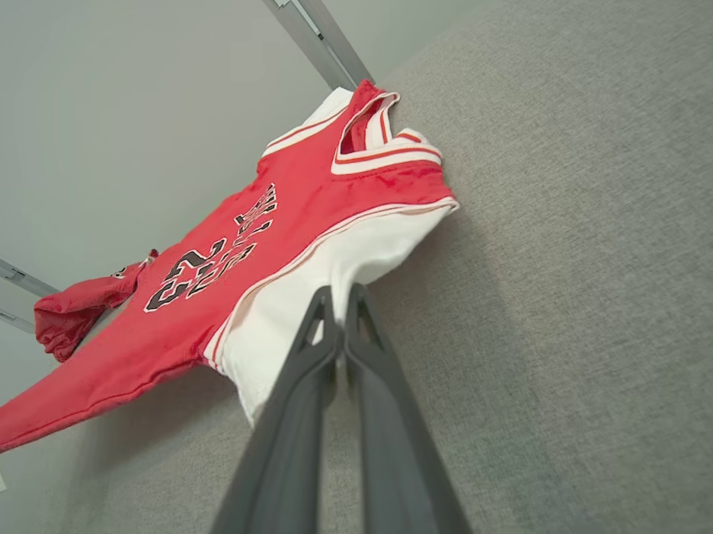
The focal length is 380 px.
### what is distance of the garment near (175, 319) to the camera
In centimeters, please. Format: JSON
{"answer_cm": 24.8}

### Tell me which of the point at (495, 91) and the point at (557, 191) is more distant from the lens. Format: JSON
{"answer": "point at (495, 91)"}

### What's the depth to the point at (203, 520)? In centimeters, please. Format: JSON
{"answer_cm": 21.2}

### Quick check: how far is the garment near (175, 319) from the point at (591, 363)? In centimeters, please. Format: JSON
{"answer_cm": 23.5}

